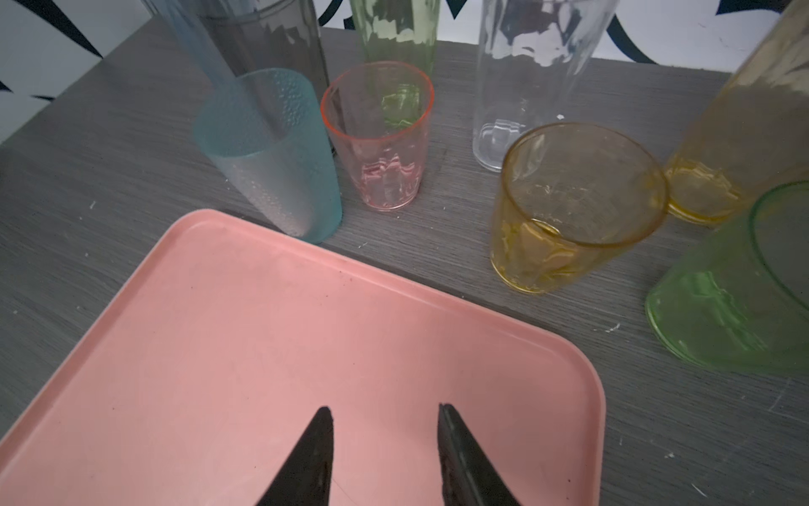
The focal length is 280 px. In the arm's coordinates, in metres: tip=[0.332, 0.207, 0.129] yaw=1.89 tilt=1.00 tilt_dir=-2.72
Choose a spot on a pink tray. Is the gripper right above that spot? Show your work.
Pink tray: pixel (248, 329)
Where the gripper would land: (409, 423)
Error right in the image ≈ -0.130 m
Error up in the image ≈ 0.065 m
Image right, in the arm's axes = (cos(yaw), sin(yaw)) = (cos(1.89), sin(1.89)) = (-0.314, 0.949)
Image up, in the arm's axes = (-sin(yaw), cos(yaw)) = (-0.949, -0.314)
Move = error right · image right + error up · image up = -0.130 · (-0.314, 0.949) + 0.065 · (-0.949, -0.314) = (-0.021, -0.144) m
New position = tip + move = (0.332, 0.207) + (-0.021, -0.144) = (0.311, 0.063) m
Distance to move = √((-0.021)² + (-0.144)²) = 0.146 m
Lined up (within 0.02 m)? 0.146 ≥ 0.02, so no
